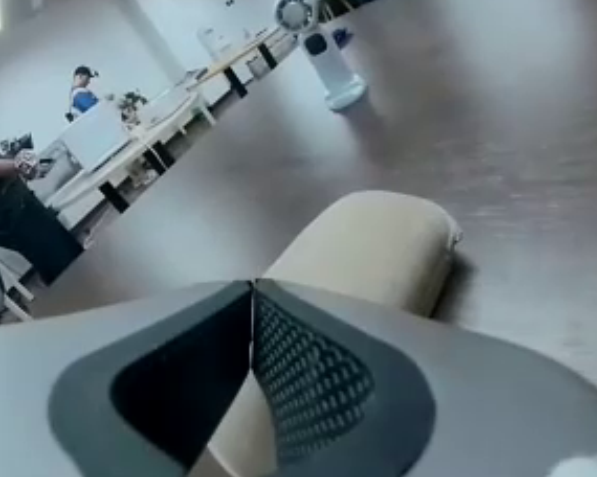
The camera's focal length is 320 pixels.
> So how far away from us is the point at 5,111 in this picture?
It's roughly 2.585 m from the lens.
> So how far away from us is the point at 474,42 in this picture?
It's roughly 0.341 m from the lens.
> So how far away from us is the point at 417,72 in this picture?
It's roughly 0.373 m from the lens.
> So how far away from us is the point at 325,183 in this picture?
It's roughly 0.326 m from the lens.
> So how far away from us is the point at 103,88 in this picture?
It's roughly 3.356 m from the lens.
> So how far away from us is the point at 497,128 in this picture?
It's roughly 0.241 m from the lens.
